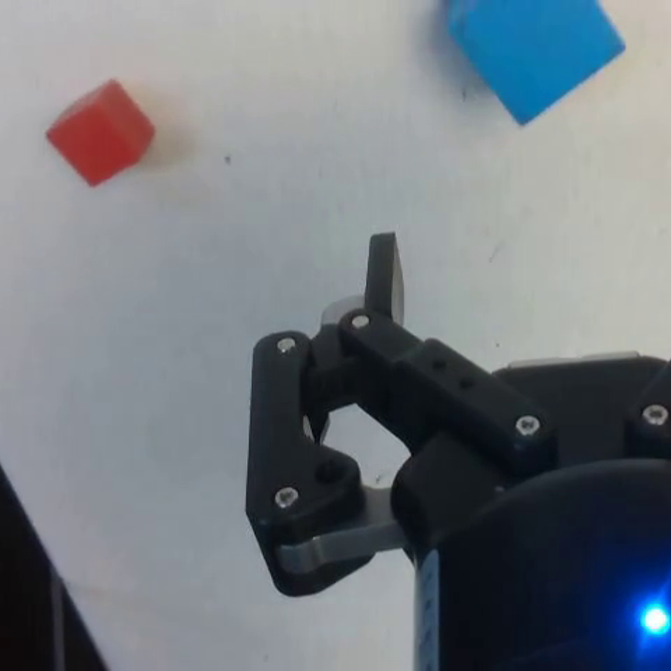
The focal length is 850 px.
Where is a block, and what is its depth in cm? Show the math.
Location: (104, 133)
Edges: (70, 161), (137, 106)
Size in pixels = sqrt((137 - 70)^2 + (161 - 106)^2) = 87 px
True size: about 3.9 cm
Depth = focal length * true size / size in pixels = 850 * 3.9 / 87 = 38.1 cm
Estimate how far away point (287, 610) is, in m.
0.624
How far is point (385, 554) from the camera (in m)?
0.585
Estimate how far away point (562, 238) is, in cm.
42.8
